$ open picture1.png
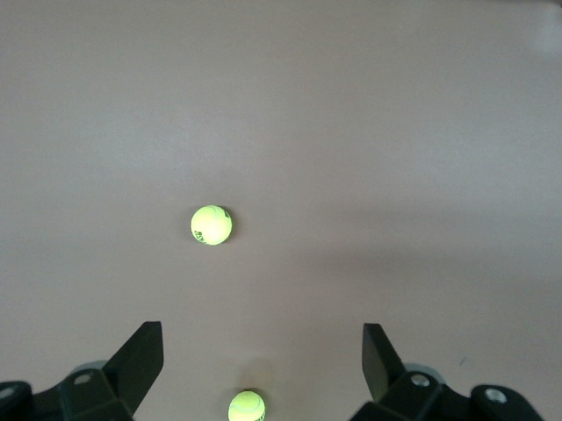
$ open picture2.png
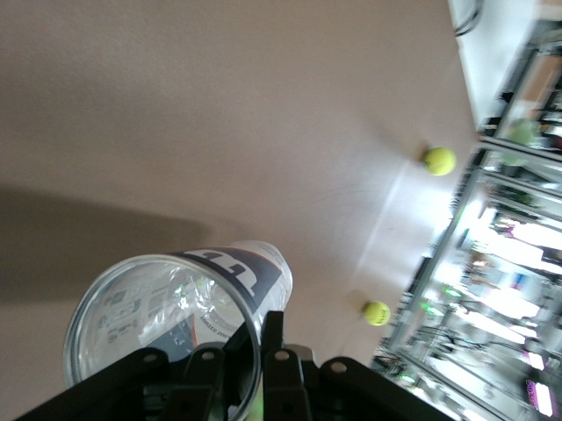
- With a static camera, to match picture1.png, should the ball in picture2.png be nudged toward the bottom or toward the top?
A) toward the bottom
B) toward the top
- B
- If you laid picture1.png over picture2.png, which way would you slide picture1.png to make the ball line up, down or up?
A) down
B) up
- A
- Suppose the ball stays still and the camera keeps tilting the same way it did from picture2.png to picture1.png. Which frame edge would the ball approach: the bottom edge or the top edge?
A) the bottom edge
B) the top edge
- B
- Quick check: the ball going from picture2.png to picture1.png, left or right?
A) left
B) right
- A
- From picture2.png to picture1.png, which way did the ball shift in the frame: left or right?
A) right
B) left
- B
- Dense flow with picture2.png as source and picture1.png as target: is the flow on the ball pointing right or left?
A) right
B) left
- B
